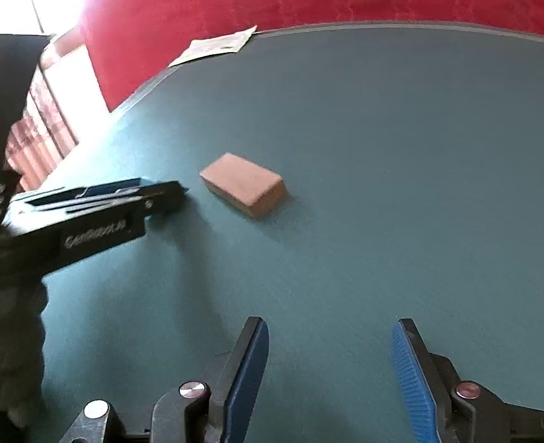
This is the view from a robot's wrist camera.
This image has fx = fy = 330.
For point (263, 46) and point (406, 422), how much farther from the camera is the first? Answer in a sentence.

Point (263, 46) is more remote from the camera than point (406, 422) by 0.358 metres.

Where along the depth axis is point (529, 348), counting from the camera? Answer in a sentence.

Along the camera's viewing axis, point (529, 348) is 0.101 metres out.

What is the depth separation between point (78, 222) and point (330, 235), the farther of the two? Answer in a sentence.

The additional distance from the camera to point (330, 235), beyond point (78, 222), is 0.053 metres.

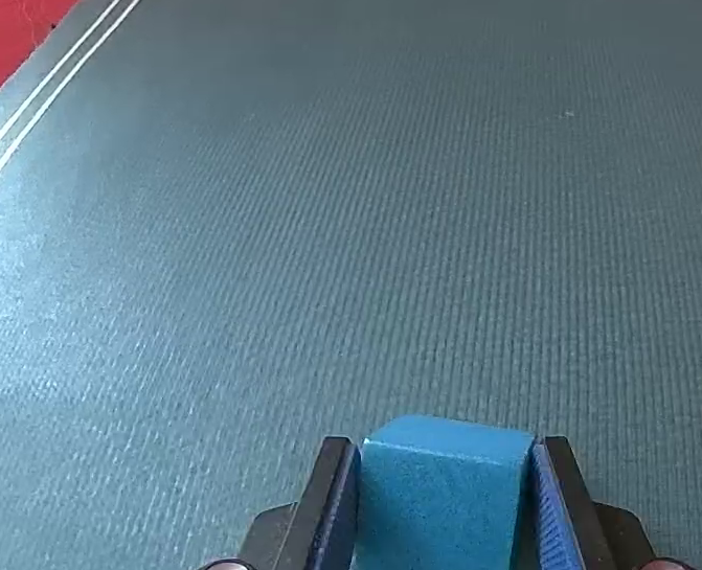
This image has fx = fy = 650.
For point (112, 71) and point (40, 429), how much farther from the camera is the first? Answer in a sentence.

Point (112, 71) is more remote from the camera than point (40, 429) by 0.119 metres.

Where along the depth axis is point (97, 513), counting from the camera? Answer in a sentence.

Along the camera's viewing axis, point (97, 513) is 0.134 metres out.

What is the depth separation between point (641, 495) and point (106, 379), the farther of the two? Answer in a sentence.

The additional distance from the camera to point (106, 379), beyond point (641, 495), is 0.039 metres.

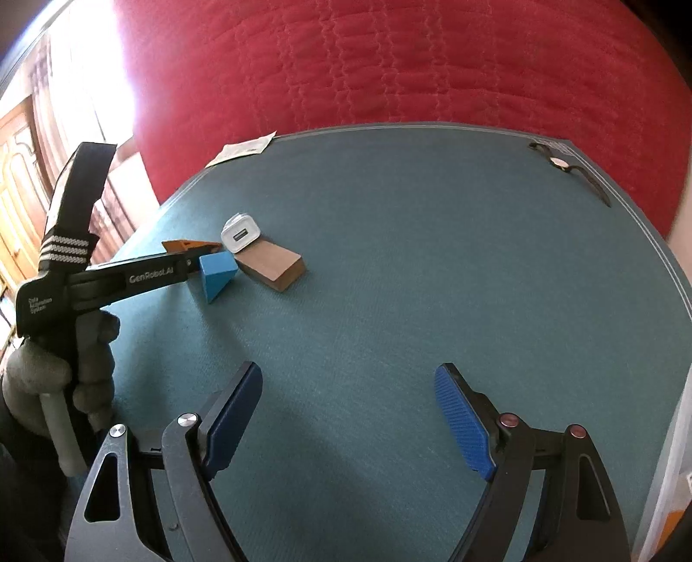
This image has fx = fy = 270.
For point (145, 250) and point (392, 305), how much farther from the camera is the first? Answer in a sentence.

Point (145, 250) is more remote from the camera than point (392, 305) by 0.121 metres.

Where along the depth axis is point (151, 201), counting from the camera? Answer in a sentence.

Along the camera's viewing axis, point (151, 201) is 1.298 metres out.

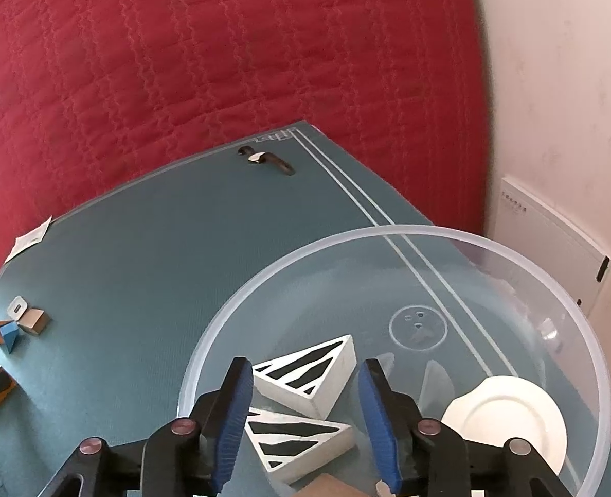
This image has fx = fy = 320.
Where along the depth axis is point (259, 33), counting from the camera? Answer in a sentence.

Along the camera's viewing axis, point (259, 33) is 0.539 metres out.

